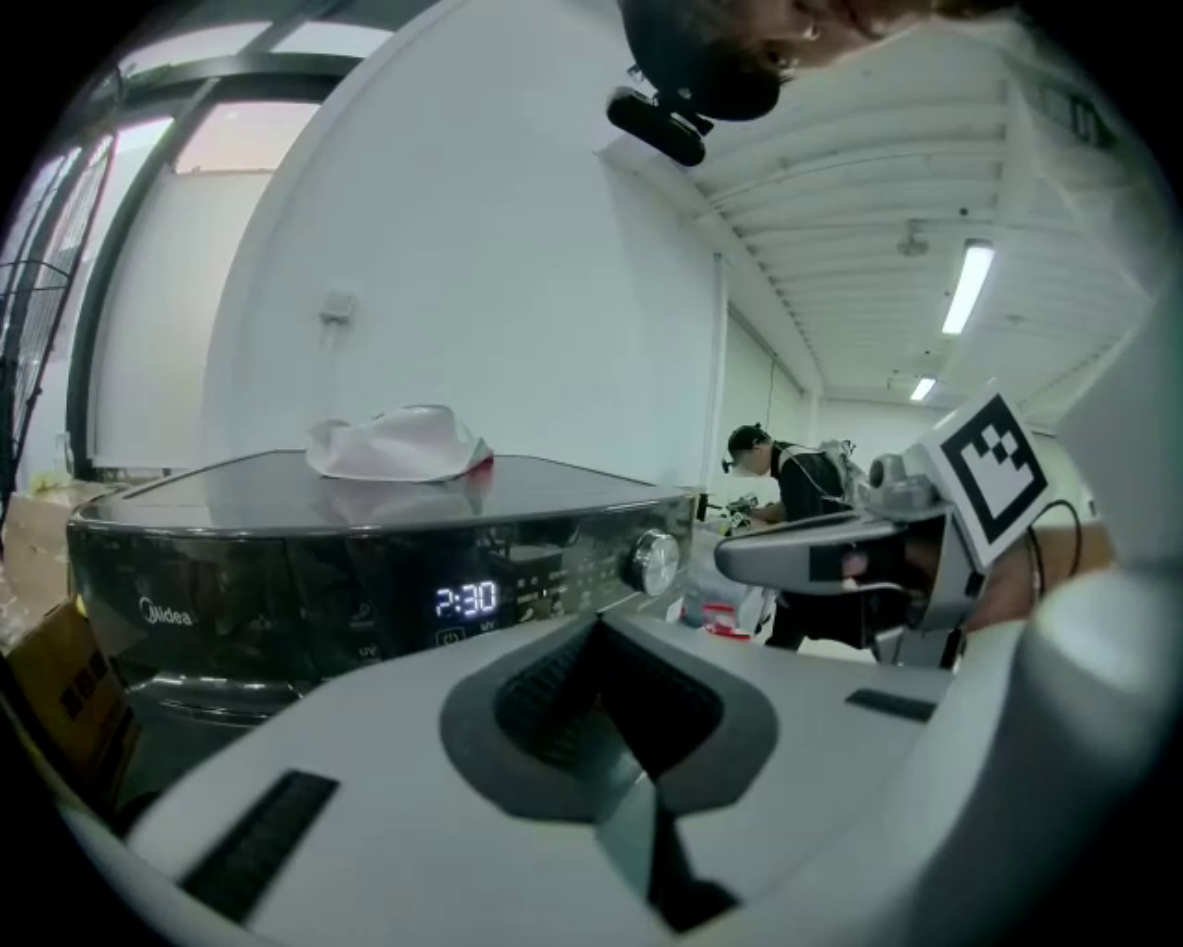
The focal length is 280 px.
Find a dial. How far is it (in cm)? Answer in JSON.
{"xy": [653, 559], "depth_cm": 24.9}
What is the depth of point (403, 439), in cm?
23.9
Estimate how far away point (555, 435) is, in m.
1.05
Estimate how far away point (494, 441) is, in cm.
90.7
